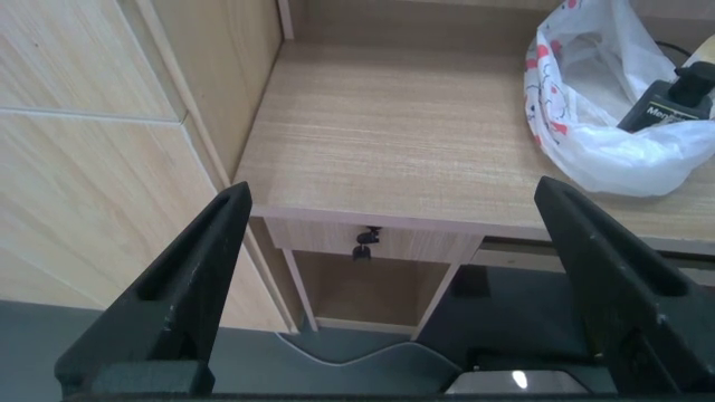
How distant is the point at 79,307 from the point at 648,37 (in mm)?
1403

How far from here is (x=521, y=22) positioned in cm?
65.0

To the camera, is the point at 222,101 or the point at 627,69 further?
the point at 627,69

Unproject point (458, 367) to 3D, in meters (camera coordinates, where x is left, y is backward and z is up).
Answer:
(-0.269, -0.982, -0.427)

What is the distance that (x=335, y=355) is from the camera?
0.99 m

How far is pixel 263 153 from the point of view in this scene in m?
0.46

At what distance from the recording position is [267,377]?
95.6 cm

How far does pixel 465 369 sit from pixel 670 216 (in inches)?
27.64

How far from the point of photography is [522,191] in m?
0.44

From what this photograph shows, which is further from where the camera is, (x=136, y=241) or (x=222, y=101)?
(x=136, y=241)

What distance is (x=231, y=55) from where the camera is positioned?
41.0 centimetres

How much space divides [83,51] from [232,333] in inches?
34.58

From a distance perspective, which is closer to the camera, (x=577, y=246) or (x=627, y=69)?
(x=577, y=246)

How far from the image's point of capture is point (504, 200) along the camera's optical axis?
432mm

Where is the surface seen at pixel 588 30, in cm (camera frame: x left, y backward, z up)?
(-34.9, -55.2, 27.0)

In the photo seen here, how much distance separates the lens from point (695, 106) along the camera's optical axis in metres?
0.39

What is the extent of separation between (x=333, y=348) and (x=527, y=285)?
23.98 inches
